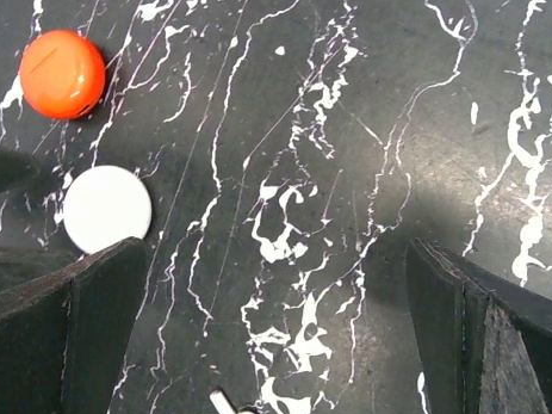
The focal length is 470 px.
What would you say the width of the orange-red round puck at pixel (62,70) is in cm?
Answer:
4.8
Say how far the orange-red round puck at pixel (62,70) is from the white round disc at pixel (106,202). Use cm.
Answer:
7.5
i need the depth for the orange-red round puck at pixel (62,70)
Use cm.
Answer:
25.2
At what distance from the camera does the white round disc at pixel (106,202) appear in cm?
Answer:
25.0
